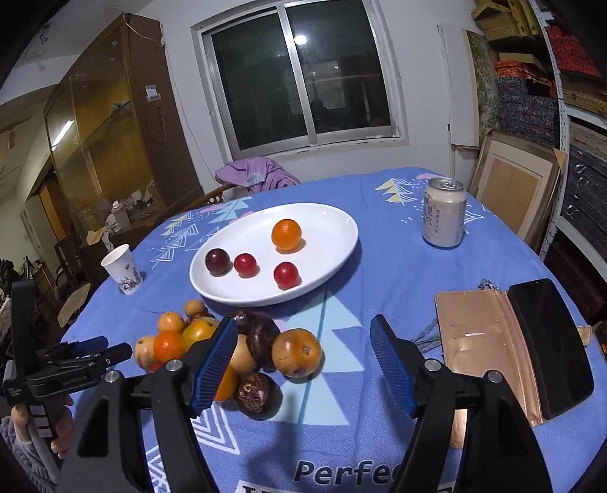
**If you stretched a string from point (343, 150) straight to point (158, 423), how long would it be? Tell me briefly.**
1440 mm or so.

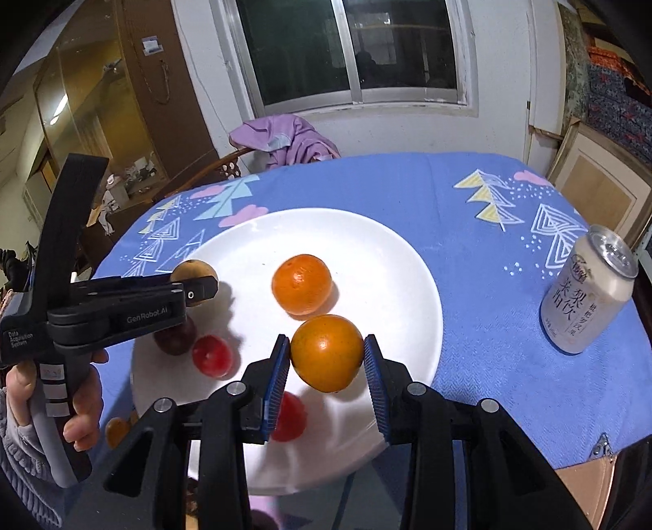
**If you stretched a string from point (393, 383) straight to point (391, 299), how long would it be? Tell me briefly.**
110 mm or so.

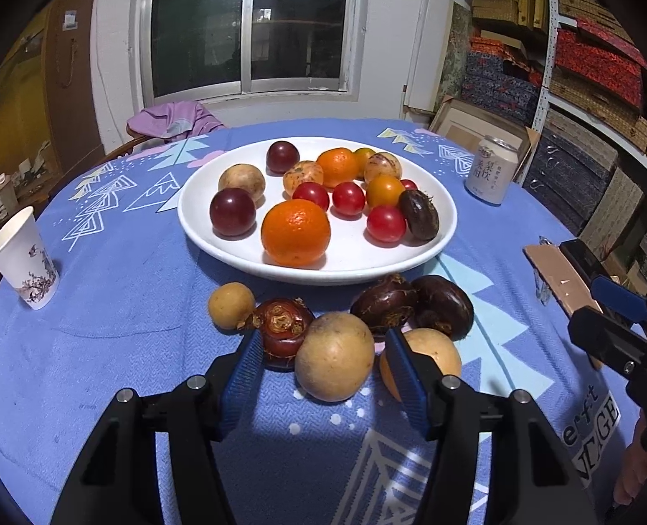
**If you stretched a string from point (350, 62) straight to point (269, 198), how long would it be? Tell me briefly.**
1355 mm or so.

